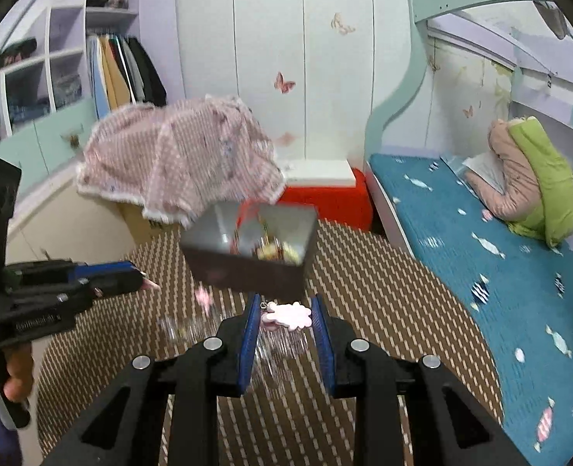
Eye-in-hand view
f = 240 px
Give the depth of the flat pale-pink cloud-shaped charm near (288, 316) relative to the camera. In meters, please. Digits only. 0.121
Camera-to-spot at pixel (218, 239) range? In meters, please. Digits only. 0.324
Which is nearer in depth, the spot at pixel (378, 256) or the spot at pixel (347, 47)? spot at pixel (378, 256)
distance from camera to the spot at pixel (242, 121)? In meters, please. Digits only. 1.057
Please estimate how far the flat pale-pink cloud-shaped charm near (288, 316) lies from the spot at pixel (242, 121). In meters, please. Digits only. 1.123
Estimate the camera's range to the spot at pixel (409, 339). In meters, please. Digits only. 0.204
